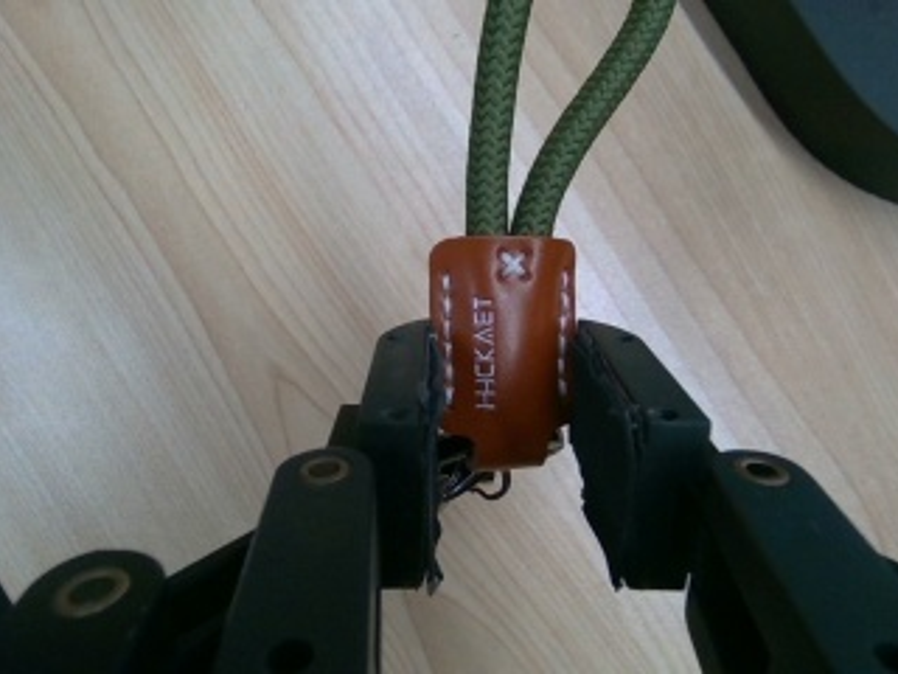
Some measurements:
Taking its longest dimension, the brown leather tag measures about 3.6 cm.
A gripper closing on the brown leather tag needs an opening of about 1.9 cm.
